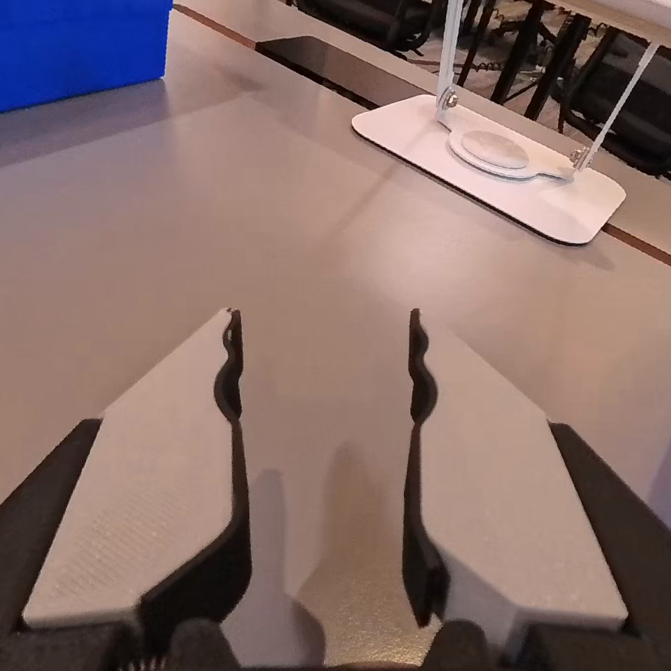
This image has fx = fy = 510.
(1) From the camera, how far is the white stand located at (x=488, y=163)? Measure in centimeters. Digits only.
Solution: 44.2
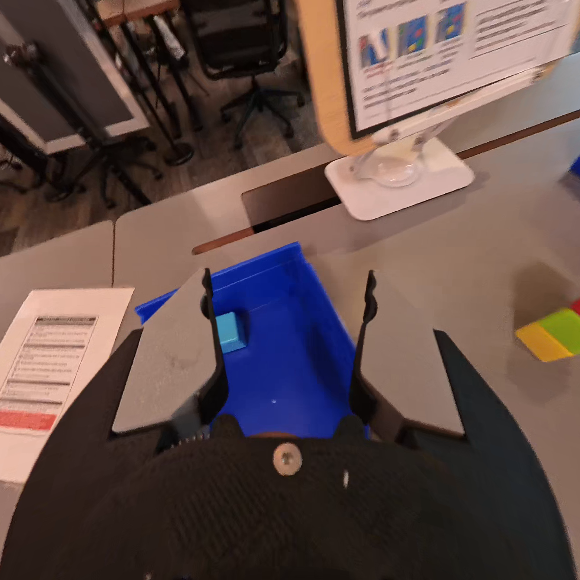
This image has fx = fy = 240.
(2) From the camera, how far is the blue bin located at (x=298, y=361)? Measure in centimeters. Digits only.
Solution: 33.0
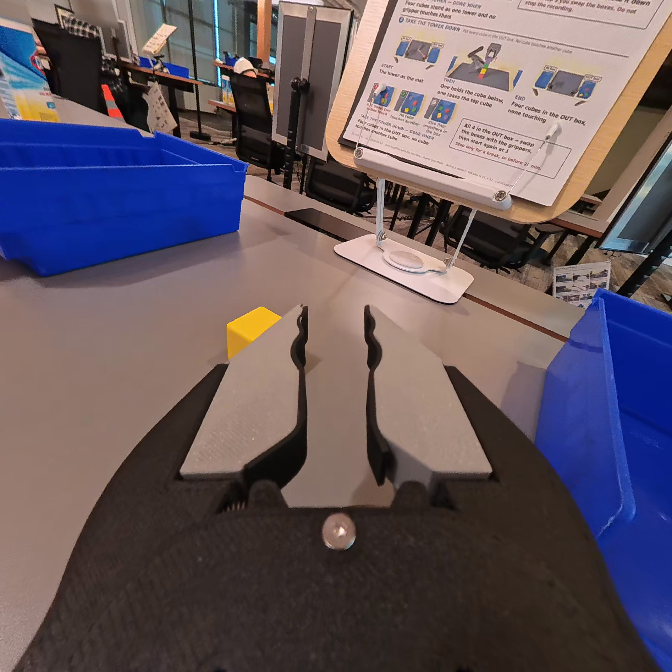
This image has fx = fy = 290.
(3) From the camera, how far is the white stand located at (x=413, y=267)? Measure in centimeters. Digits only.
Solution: 48.5
